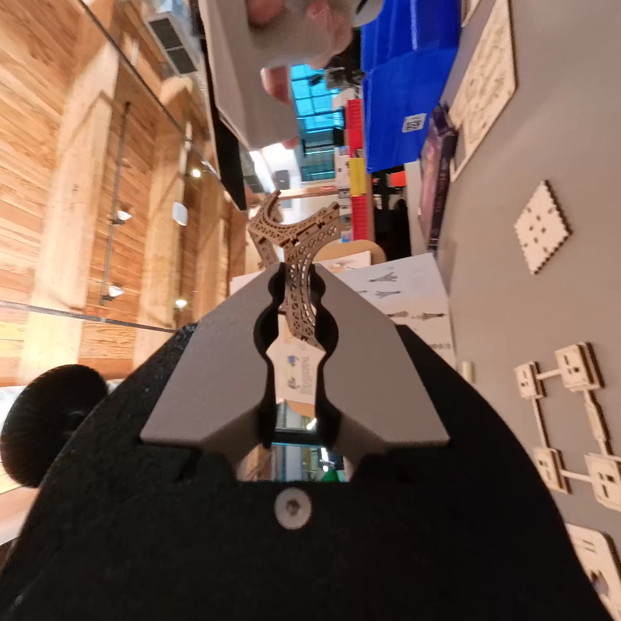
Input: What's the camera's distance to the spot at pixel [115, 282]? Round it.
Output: About 323 centimetres.
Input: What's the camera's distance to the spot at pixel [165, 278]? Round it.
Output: About 361 centimetres.
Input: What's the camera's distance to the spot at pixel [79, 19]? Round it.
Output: About 277 centimetres.
